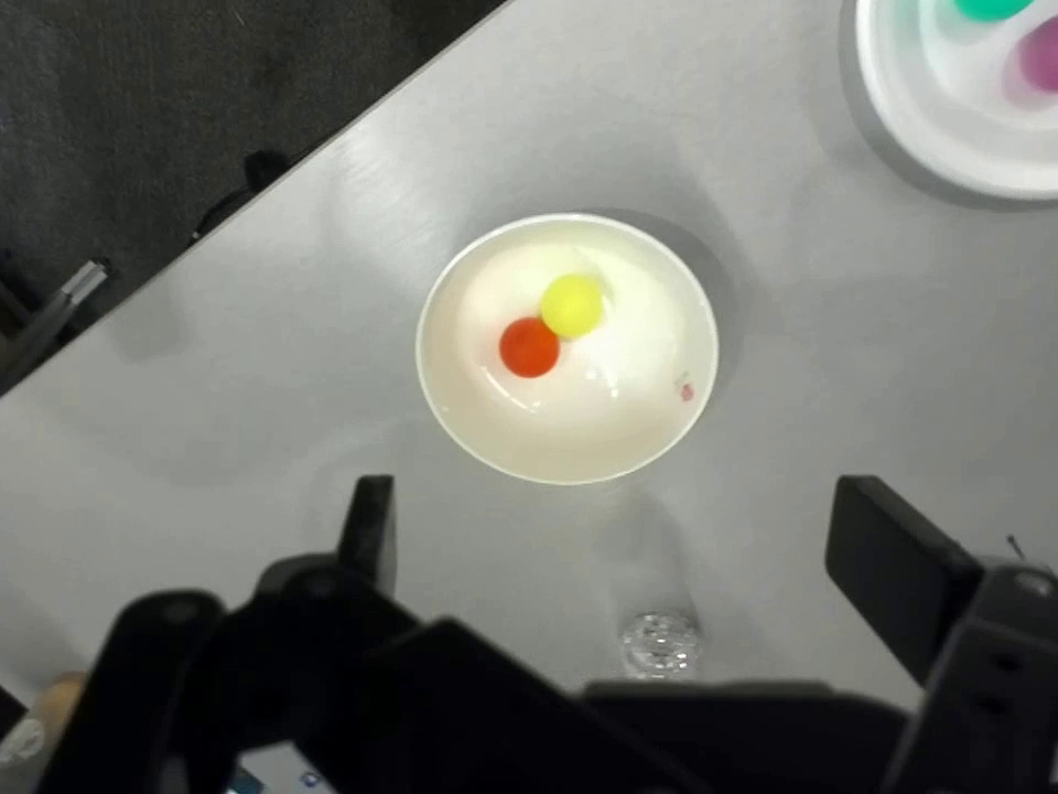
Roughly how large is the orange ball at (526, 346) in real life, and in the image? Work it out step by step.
Actual size ~ 3.9 cm
Opposite edges: (507, 327), (550, 370)
Apparent size = sqrt((550 - 507)**2 + (370 - 327)**2) = 61 px
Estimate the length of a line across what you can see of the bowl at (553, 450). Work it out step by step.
Actual size ~ 17.5 cm
Opposite edges: (416, 350), (719, 350)
Apparent size = 719 - 416 = 303 px
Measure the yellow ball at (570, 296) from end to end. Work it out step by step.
Actual size ~ 4.0 cm
Opposite edges: (569, 274), (574, 338)
Apparent size = sqrt((574 - 569)**2 + (338 - 274)**2) = 64 px
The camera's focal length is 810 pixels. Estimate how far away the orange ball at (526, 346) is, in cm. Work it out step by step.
Depth = focal length * actual size / apparent size = 810 * 3.9 / 61 = 51.8 cm
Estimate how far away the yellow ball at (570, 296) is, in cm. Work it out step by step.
Depth = focal length * actual size / apparent size = 810 * 4.0 / 64 = 50.6 cm
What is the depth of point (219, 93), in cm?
124.3
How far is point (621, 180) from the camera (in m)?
0.497
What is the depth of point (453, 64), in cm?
47.7
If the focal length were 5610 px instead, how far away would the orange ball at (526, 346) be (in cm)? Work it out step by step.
Depth = focal length * actual size / apparent size = 5610 * 3.9 / 61 = 358.7 cm
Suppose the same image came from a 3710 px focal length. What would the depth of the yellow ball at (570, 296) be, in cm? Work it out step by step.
Depth = focal length * actual size / apparent size = 3710 * 4.0 / 64 = 231.9 cm
